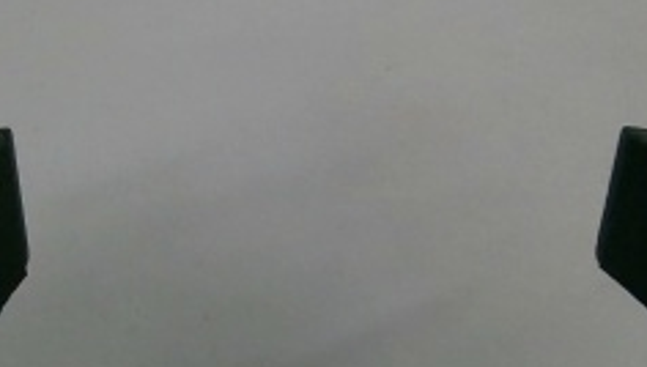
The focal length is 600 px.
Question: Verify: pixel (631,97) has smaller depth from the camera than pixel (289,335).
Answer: no

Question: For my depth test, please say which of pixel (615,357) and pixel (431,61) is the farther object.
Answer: Pixel (431,61), by depth.

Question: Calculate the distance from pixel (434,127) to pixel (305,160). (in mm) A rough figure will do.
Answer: My estimate is 42 mm.

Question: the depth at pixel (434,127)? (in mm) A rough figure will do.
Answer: That's 183 mm.

